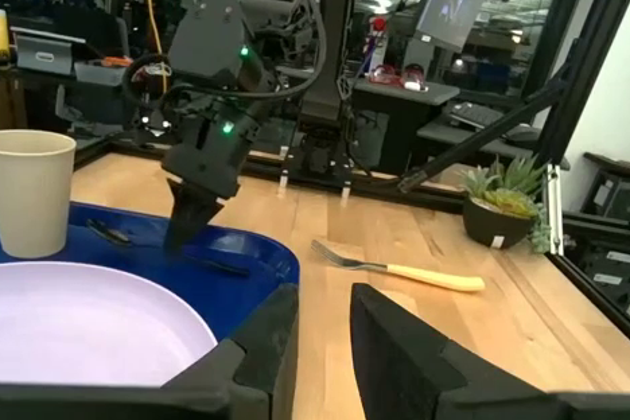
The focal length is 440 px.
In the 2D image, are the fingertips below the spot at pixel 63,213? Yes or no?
yes
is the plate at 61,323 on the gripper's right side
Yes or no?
no
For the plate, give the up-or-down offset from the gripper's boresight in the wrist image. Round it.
0.13 meters down
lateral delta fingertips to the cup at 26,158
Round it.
0.23 meters to the left
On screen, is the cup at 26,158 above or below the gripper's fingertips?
above
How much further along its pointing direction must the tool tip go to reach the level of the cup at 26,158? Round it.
~0.28 meters
